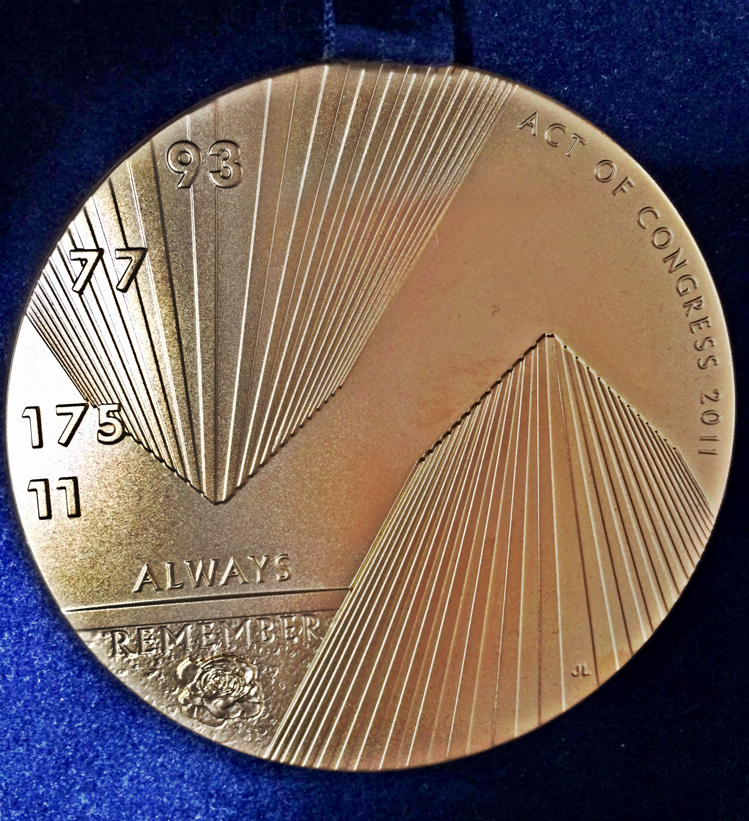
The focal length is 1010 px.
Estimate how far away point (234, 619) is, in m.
0.11
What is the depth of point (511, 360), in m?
0.11
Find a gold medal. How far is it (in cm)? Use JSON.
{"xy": [372, 414], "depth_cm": 10.5}
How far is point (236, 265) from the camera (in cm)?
10.2
